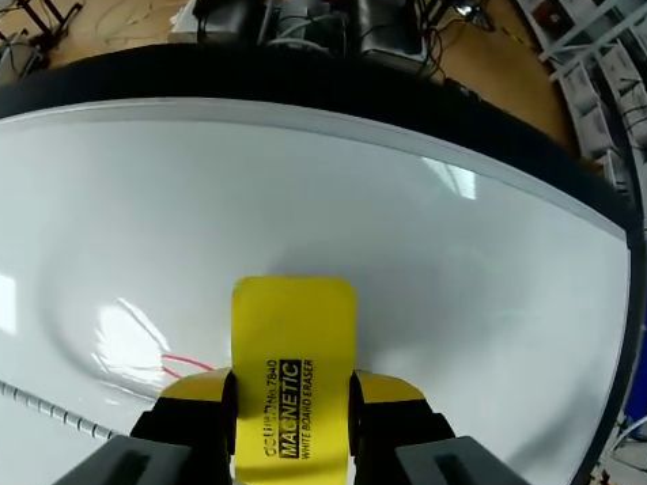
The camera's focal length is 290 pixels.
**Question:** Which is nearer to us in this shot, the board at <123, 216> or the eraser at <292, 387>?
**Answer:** The eraser.

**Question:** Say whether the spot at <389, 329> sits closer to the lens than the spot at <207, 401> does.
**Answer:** No.

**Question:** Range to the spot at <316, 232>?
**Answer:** 14.9 centimeters.

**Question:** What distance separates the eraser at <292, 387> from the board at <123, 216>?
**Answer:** 12.8 centimeters.

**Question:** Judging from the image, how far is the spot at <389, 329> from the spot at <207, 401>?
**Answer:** 10.7 centimeters.

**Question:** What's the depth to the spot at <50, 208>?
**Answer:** 12.2 centimeters.

